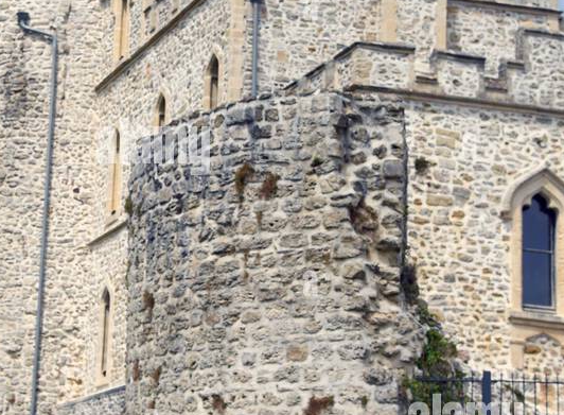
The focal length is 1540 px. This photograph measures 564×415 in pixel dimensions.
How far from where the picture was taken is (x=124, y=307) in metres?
26.8

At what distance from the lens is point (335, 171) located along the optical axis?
1024 cm

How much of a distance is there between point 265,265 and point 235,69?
1390 centimetres

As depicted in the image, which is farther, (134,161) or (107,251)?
(107,251)

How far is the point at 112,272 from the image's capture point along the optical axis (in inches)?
1074

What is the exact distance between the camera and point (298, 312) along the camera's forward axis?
10088mm

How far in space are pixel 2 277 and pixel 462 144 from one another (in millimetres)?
9911

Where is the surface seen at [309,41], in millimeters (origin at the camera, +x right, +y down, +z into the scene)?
(429, -2650, 24808)

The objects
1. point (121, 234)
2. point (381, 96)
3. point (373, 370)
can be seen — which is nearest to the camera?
point (373, 370)

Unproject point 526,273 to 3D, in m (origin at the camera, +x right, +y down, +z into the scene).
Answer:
(3.66, 0.99, 23.57)

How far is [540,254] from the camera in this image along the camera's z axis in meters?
23.8

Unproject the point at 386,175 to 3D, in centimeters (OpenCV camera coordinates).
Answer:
(69, -21, 1041)

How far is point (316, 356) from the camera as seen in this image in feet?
32.8

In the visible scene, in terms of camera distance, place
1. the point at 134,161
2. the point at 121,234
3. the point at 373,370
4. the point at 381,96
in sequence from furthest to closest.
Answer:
the point at 121,234, the point at 381,96, the point at 134,161, the point at 373,370

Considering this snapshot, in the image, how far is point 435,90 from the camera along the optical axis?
22.9m

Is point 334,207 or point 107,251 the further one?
point 107,251

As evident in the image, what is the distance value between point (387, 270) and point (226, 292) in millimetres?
1084

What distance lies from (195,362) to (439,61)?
529 inches

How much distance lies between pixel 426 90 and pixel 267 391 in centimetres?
1326

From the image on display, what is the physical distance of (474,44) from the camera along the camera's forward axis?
26.5 metres

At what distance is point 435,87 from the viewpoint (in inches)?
901

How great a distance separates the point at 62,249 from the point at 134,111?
3219mm

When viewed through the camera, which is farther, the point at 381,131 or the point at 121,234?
the point at 121,234
